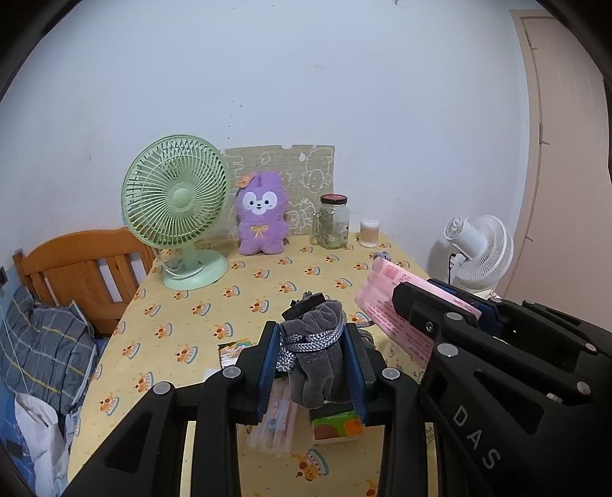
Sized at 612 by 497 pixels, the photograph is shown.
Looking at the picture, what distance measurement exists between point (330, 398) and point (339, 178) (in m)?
0.664

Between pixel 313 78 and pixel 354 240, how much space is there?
0.505 meters

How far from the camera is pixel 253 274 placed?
53.1 cm

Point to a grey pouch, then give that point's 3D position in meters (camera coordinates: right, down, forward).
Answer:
[318, 325], at (0.005, 0.028, 0.111)

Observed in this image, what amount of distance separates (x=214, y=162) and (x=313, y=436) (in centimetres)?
45.8

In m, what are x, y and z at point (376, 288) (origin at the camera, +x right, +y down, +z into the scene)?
(0.046, 0.015, 0.155)

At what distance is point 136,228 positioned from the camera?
1.084 feet

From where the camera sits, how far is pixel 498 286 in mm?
1036

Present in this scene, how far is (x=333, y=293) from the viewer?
1.536 ft

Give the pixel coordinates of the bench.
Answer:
(95, 275)

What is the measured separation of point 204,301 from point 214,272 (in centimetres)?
9.4

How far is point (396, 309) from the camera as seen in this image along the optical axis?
0.398 feet

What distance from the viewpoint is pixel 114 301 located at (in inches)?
26.66

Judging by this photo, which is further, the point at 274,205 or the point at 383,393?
the point at 274,205

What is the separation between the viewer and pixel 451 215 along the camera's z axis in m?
0.807

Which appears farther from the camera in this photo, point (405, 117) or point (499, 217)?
point (499, 217)

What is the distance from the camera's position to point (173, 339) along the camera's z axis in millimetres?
344

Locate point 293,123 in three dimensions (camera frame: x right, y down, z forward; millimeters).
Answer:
(-41, -399, 567)

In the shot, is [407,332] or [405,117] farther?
[405,117]
